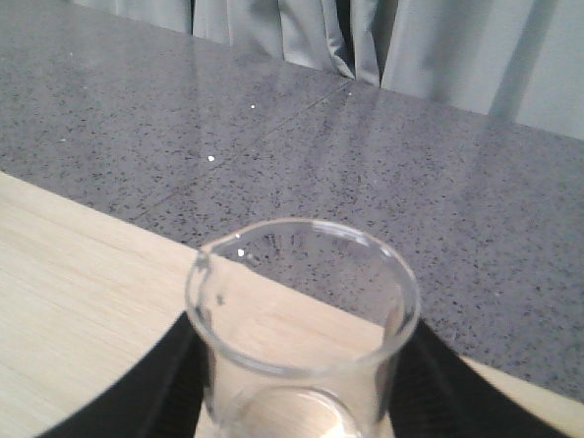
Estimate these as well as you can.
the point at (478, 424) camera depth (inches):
2.7
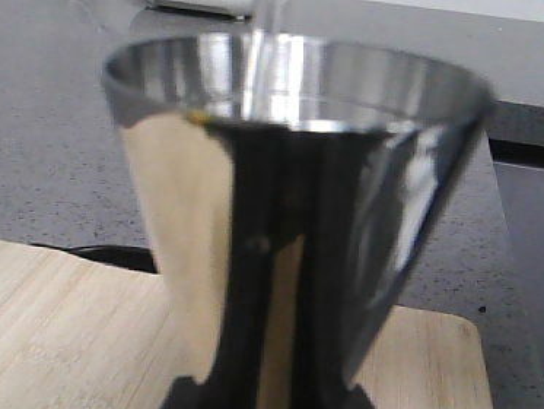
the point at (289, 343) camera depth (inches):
3.2
